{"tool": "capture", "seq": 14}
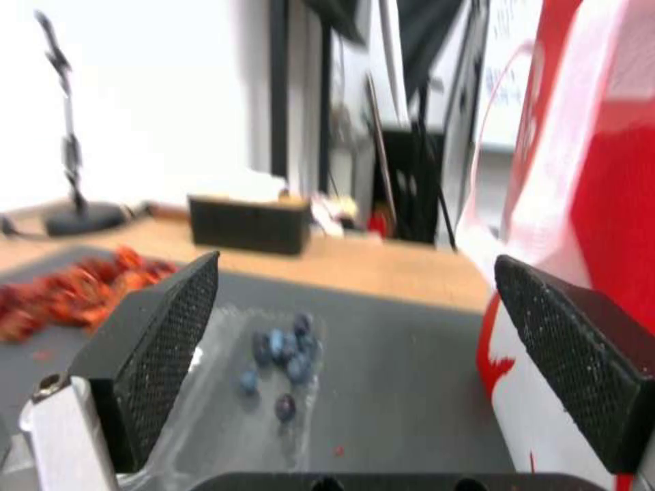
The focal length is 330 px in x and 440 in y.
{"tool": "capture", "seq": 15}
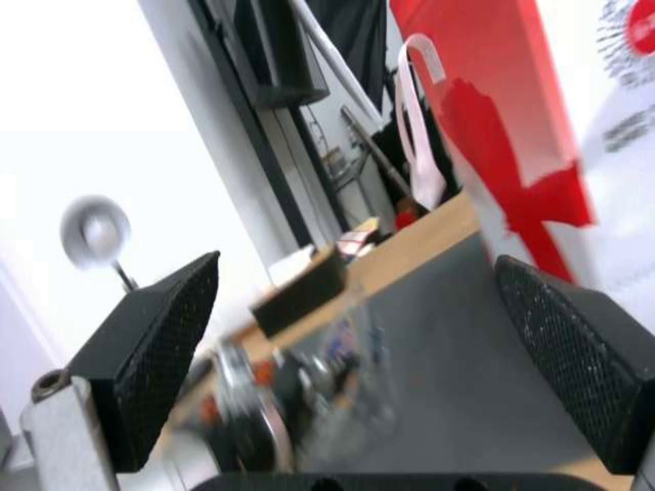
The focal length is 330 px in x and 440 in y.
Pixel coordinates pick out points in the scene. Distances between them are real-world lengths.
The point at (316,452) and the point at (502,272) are 35.7 cm apart.
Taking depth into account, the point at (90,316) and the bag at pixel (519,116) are 130.7 cm apart.
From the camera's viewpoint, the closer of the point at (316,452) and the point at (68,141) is the point at (316,452).
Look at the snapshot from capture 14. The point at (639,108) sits 12.7 cm from the camera.
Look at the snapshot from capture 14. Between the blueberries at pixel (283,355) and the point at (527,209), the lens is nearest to the point at (527,209).
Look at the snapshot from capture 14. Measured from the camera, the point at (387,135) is 256.6 cm away.
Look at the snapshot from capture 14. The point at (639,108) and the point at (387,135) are 254.2 cm apart.
